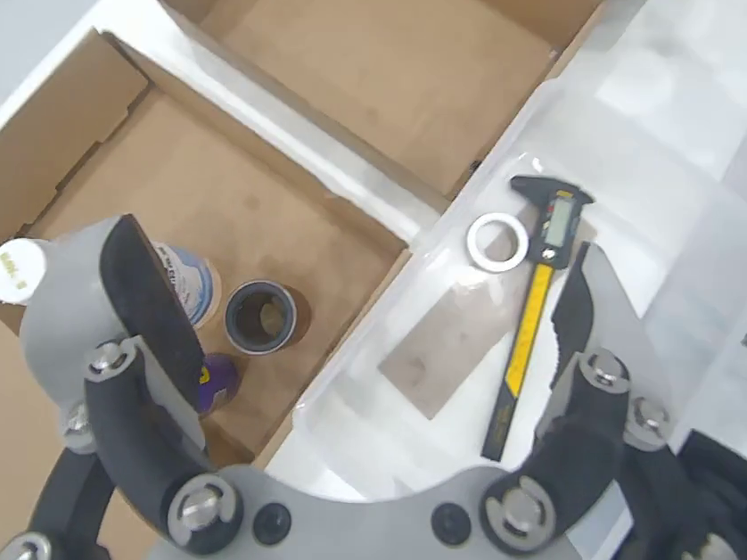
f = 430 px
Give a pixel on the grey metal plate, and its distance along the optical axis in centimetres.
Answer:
444,357, 34.8 cm
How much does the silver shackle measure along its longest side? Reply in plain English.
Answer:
There isn't a silver shackle in this view.
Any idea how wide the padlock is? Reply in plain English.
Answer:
This photo doesn't show any padlock.
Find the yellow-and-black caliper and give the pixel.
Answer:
529,314
